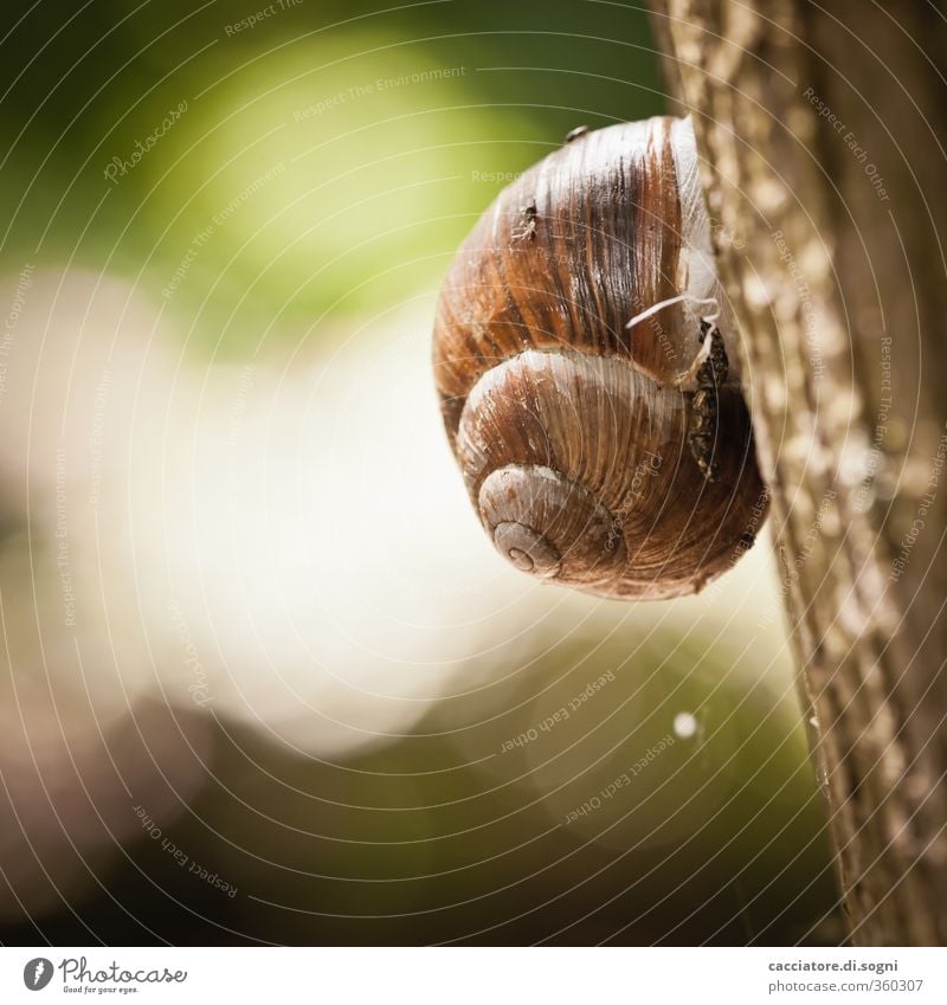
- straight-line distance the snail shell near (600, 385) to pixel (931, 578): 0.030 m
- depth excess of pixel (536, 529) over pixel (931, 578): 0.020 m
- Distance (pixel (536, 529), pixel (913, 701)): 0.033 m
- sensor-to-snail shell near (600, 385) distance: 0.103 m
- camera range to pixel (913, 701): 0.088 m
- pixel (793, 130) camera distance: 0.089 m
